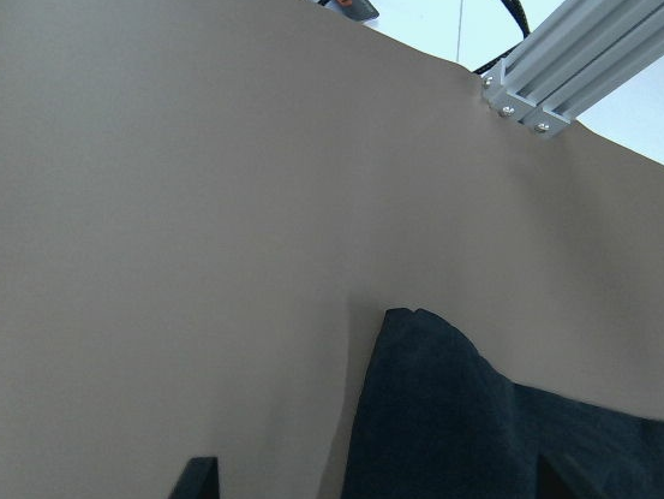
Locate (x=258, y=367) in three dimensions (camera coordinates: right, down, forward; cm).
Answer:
(-3.7, 6.0, 28.1)

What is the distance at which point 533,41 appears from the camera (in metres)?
0.37

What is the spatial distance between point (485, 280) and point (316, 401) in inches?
5.58

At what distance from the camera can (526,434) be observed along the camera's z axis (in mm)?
323

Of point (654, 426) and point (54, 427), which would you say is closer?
point (54, 427)

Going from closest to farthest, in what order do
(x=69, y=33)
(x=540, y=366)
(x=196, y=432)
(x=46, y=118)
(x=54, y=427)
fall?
1. (x=54, y=427)
2. (x=196, y=432)
3. (x=46, y=118)
4. (x=69, y=33)
5. (x=540, y=366)

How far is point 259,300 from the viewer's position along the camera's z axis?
11.55 inches

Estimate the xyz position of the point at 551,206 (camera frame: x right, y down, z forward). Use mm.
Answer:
(159, -31, 405)

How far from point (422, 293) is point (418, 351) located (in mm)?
46

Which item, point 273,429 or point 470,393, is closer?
point 273,429

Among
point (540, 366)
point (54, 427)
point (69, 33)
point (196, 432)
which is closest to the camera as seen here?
point (54, 427)

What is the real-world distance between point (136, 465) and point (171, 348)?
54 millimetres

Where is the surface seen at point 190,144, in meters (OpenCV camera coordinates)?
(-0.078, -0.057, 0.308)

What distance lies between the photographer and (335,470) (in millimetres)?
279

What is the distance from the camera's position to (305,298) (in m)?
0.30

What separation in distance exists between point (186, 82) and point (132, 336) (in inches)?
5.82

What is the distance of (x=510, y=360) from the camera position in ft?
1.14

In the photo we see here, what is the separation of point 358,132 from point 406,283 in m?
0.10

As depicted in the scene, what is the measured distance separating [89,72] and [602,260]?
360mm

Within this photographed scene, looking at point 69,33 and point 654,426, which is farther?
point 654,426

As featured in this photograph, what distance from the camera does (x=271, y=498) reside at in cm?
26.2

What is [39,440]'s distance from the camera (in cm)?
23.2

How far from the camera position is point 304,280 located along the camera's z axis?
0.31 meters
